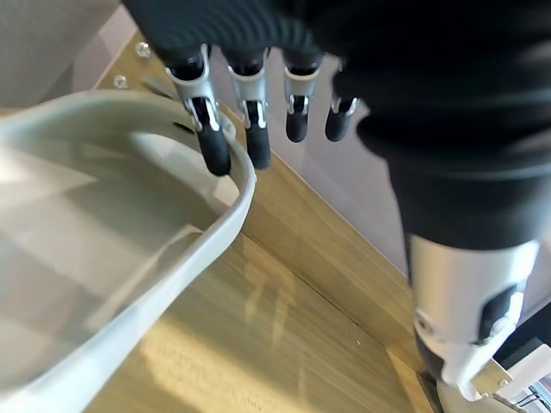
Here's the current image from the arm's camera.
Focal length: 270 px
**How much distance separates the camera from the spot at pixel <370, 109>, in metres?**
0.061 metres

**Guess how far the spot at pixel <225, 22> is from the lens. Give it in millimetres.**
64 millimetres

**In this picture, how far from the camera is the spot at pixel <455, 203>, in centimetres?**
6.1 centimetres

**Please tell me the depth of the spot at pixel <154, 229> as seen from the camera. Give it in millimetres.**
191 millimetres

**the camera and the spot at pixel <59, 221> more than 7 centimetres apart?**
yes

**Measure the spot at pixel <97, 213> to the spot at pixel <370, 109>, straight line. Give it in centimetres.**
18.1 centimetres

